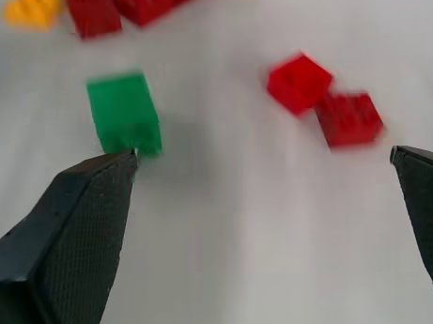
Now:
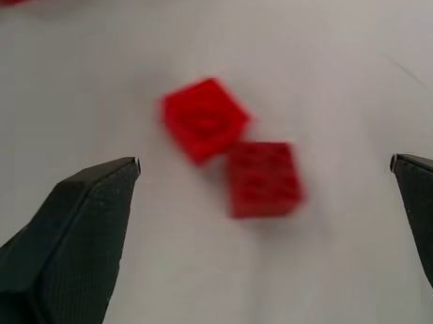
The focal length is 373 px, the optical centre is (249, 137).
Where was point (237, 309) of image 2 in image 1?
[351, 204]
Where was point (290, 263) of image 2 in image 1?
[383, 174]
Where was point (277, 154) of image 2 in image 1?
[360, 98]
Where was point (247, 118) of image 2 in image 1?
[332, 77]
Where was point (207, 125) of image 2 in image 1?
[304, 84]
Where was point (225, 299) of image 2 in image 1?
[341, 198]
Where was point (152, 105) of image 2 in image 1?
[257, 81]
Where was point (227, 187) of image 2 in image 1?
[325, 129]
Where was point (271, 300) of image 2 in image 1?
[375, 198]
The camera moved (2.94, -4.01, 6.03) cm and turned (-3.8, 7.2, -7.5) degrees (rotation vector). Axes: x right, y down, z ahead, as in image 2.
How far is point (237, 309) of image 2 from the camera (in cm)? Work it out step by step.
In image 1: (351, 204)
Lens distortion: small
With the camera's turn undone = (351, 204) rotated by (3.8, -7.2, 7.5) degrees = (294, 187)
Shift in y = 187 − 309 = -122 px
Pixels from centre = 187 − 137 = 50 px
Depth = (focal length × move down − pixels from centre × move ahead) ÷ shift = (373 × (-4.01) − 50 × 6.03) ÷ (-122) = (-1495.73 − 301.5) ÷ (-122) = -1797.23 ÷ (-122) = 14.7 cm
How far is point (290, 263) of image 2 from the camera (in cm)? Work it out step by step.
In image 1: (383, 174)
Lens distortion: small
With the camera's turn undone = (383, 174) rotated by (3.8, -7.2, 7.5) degrees = (328, 162)
Shift in y = 162 − 263 = -101 px
Pixels from centre = 162 − 137 = 25 px
Depth = (focal length × move down − pixels from centre × move ahead) ÷ shift = (373 × (-4.01) − 25 × 6.03) ÷ (-101) = (-1495.73 − 150.75) ÷ (-101) = -1646.48 ÷ (-101) = 16.3 cm
